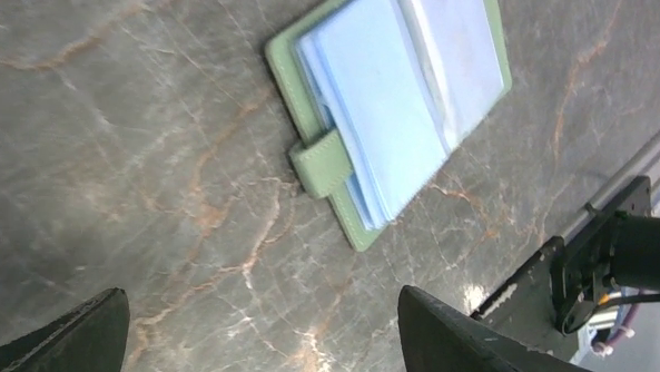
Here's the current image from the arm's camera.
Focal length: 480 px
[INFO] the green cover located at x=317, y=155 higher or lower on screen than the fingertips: higher
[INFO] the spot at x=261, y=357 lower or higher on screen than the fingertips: lower
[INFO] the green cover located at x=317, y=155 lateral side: right
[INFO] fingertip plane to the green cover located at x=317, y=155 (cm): 6.8
